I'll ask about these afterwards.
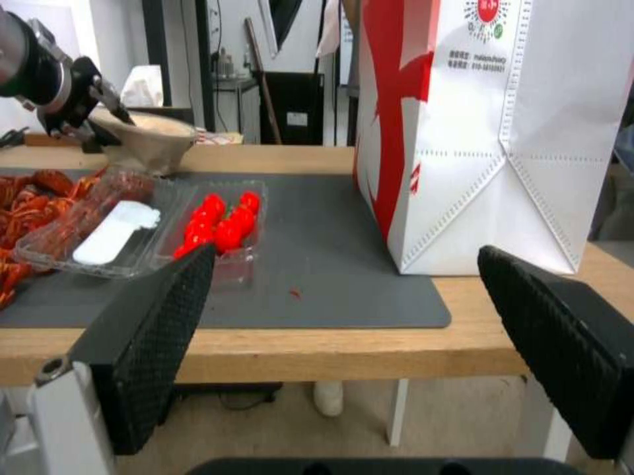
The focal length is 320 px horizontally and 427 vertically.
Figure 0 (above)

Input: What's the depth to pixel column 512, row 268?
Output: 10.2 centimetres
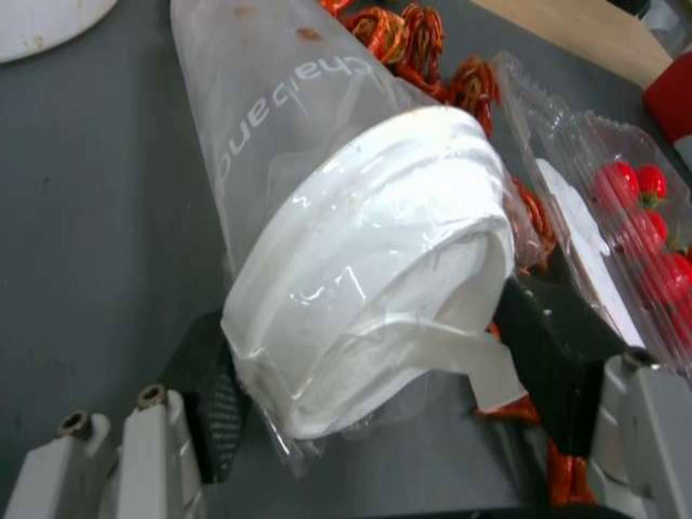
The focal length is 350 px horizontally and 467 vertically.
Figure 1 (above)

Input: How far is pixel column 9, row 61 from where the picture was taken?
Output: 15.3 centimetres
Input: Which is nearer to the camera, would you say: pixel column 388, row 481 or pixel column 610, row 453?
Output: pixel column 610, row 453
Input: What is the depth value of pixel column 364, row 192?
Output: 8.3 centimetres
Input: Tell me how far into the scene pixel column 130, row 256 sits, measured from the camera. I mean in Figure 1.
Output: 13.7 centimetres
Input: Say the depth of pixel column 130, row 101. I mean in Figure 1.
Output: 16.7 centimetres
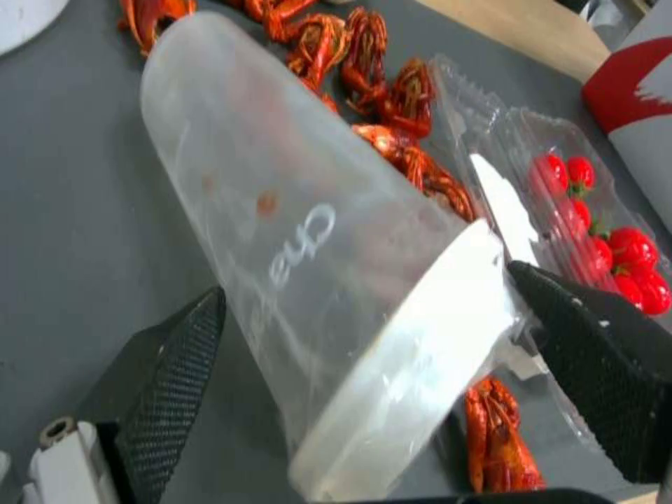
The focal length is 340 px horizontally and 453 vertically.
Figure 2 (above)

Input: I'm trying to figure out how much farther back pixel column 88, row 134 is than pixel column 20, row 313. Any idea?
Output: 4.1 centimetres
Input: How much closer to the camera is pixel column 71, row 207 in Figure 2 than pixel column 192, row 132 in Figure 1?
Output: 2.4 centimetres
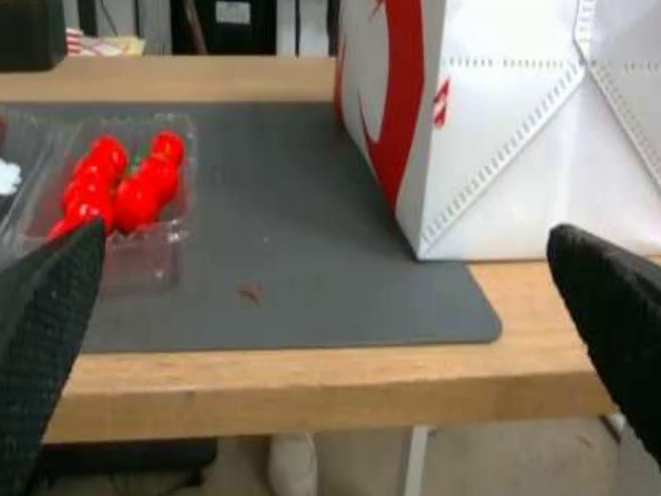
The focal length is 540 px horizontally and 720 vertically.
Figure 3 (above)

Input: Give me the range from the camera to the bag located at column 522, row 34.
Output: 31.7 centimetres
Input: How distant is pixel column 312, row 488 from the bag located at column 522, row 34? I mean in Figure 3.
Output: 106.3 centimetres
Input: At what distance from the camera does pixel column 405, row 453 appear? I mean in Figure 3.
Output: 112.0 centimetres
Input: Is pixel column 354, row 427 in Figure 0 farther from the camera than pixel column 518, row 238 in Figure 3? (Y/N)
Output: Y
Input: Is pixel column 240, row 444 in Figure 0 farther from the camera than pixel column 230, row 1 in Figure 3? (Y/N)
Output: N
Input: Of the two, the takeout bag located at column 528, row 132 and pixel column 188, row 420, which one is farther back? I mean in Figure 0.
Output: pixel column 188, row 420
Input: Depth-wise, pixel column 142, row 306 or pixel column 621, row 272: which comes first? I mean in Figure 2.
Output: pixel column 142, row 306
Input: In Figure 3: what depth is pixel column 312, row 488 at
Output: 124.2 centimetres
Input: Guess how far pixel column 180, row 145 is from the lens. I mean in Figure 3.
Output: 43.2 centimetres
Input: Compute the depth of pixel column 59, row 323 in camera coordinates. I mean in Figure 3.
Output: 9.5 centimetres
